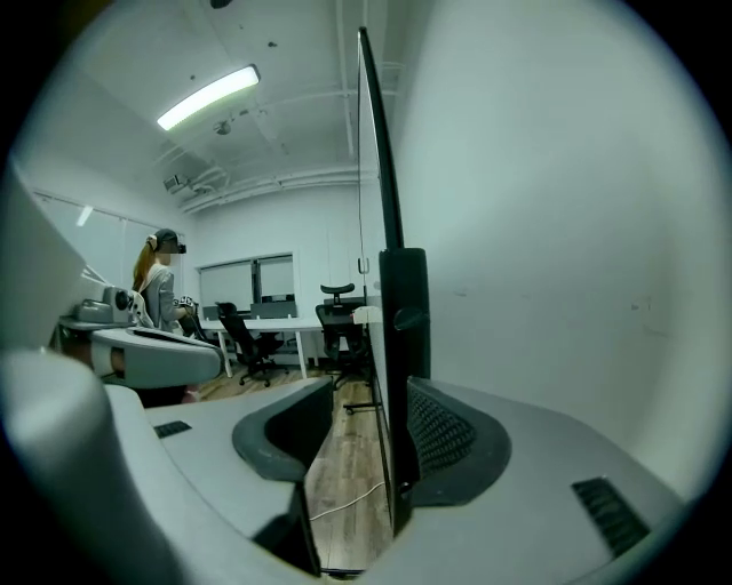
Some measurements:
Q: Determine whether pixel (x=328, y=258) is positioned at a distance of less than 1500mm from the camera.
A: no
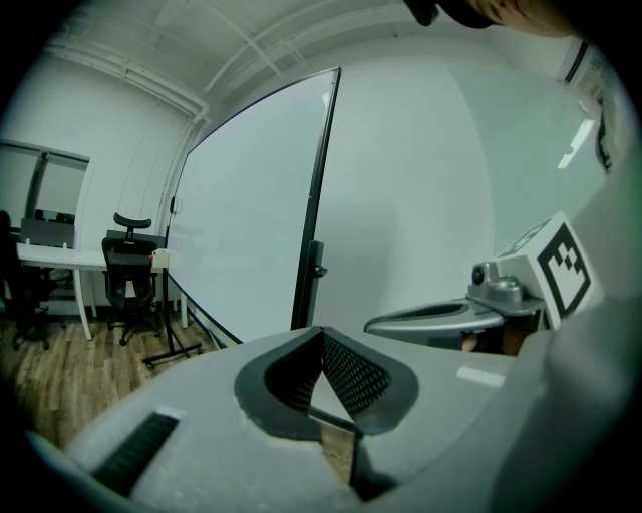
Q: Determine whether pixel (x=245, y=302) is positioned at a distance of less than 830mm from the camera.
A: yes
